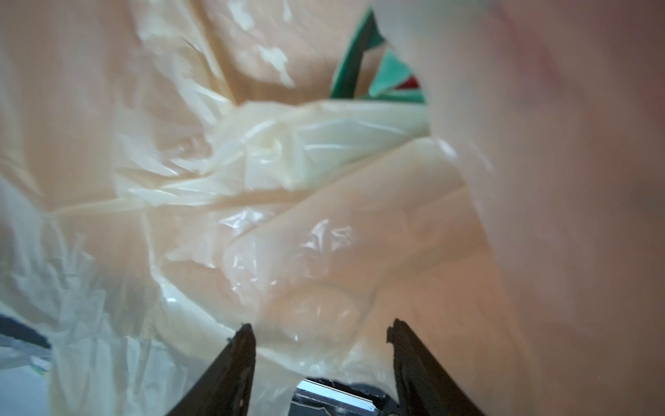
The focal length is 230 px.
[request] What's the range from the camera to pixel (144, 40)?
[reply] 14.5 centimetres
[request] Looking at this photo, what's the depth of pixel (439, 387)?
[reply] 6.2 centimetres
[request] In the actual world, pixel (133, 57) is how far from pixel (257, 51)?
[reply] 8.2 centimetres
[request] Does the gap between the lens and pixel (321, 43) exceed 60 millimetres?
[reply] Yes
